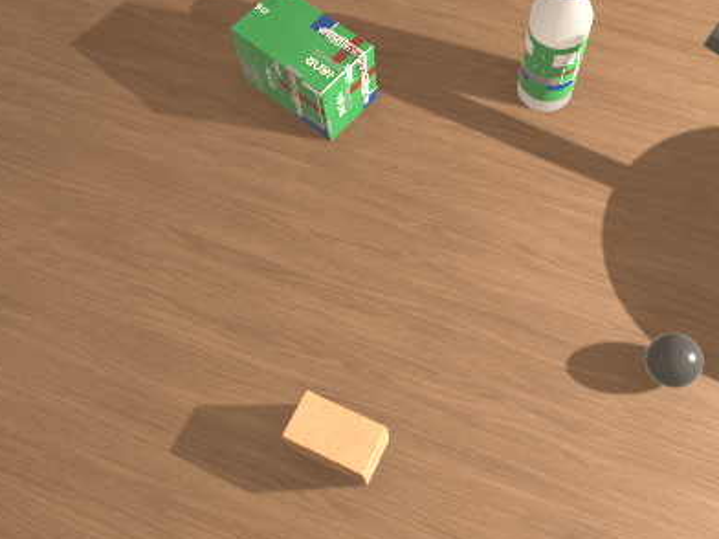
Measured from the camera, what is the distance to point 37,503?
0.59m

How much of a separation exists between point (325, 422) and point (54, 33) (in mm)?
510

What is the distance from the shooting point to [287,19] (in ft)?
2.23

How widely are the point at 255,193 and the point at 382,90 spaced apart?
16.0cm

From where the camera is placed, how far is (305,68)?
2.151 feet

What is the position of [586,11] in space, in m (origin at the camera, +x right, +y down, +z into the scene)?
(0.184, -0.209, 0.608)

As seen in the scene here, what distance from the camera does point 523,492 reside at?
0.56 m

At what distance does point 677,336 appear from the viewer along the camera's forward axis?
0.56m

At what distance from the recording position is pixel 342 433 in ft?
1.80

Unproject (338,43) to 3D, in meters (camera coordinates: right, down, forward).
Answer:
(-0.018, -0.198, 0.665)

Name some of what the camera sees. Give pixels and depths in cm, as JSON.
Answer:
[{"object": "box", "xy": [305, 61], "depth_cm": 65.9}, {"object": "bottle", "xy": [556, 37], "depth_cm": 61.7}, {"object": "ball", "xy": [674, 360], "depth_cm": 55.3}]

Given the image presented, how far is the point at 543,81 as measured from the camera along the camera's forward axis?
668 millimetres

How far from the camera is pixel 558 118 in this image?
0.70 metres

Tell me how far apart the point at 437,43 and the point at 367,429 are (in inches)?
15.85
